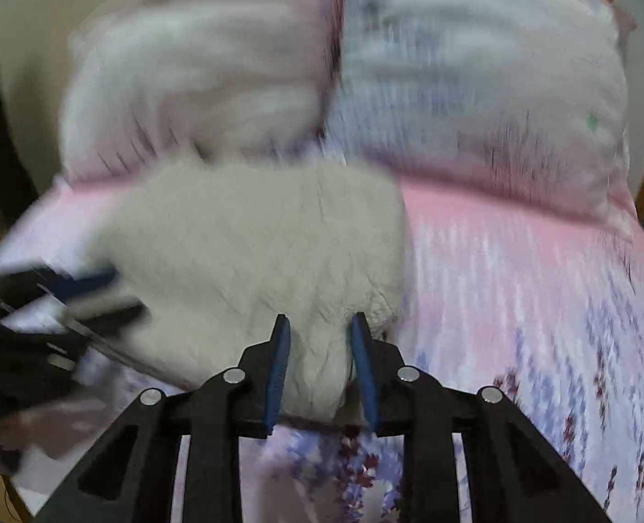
> Which is closer: the spot at pixel <550, 166>, the spot at pixel <364, 332>?
the spot at pixel <364, 332>
> Which is closer: the spot at pixel <146, 284>, the spot at pixel <100, 318>?
the spot at pixel <100, 318>
> Which is closer: the spot at pixel <258, 195>, the spot at pixel <293, 123>?
the spot at pixel <258, 195>
> Looking at this photo, what's the depth of the spot at pixel <408, 58>? (Unit: mm) Roughly is fine.
215 mm
> how far away is the spot at pixel <146, 284> from the spot at pixel <258, 195>
(Unit: mm) Roughly is fine.
117 mm
> Could you tell me how far apart the spot at pixel <100, 318> and the spot at pixel <408, 58> really are? (Unit: mm) Roughly is fine.
335 mm
